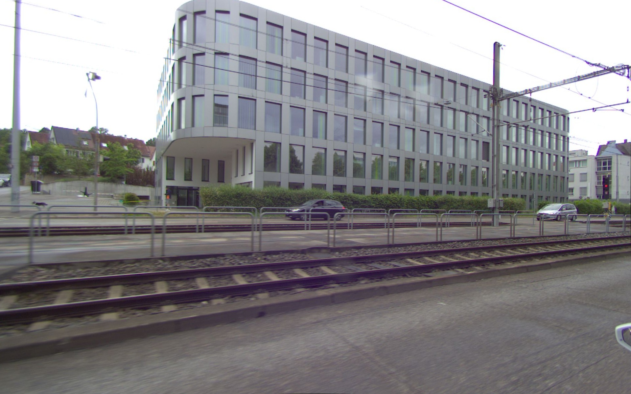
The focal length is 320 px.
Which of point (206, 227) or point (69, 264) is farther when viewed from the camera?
point (206, 227)

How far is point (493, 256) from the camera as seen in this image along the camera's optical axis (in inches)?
376

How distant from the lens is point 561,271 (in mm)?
7187

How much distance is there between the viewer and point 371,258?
822 centimetres

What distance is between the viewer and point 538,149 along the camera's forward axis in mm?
54310

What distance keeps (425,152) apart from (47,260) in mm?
38935

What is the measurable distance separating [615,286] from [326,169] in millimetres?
27510

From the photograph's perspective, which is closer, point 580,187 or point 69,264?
point 69,264

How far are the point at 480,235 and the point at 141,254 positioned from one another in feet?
38.9

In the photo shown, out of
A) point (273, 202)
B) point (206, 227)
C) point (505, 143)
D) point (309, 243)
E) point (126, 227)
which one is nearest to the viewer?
point (309, 243)

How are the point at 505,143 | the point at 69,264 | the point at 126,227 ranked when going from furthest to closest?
the point at 505,143 → the point at 126,227 → the point at 69,264

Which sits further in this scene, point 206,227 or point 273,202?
point 273,202

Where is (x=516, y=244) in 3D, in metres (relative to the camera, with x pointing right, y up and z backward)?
(6.98, -1.53, -11.39)

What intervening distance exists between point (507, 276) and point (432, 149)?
36.5m

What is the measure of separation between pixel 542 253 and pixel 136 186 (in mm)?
59667

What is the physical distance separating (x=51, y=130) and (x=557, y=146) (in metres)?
104

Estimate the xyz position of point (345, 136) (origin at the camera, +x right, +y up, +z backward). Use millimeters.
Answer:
(2927, 6446, -34236)

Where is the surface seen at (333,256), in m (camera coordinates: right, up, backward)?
(0.40, -1.42, -8.27)

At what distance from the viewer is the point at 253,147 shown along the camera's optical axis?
29.2 metres

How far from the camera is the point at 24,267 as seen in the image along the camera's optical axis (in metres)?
5.64

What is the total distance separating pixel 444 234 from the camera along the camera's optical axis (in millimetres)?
12589

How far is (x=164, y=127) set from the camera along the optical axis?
3549cm

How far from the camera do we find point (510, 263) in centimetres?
819
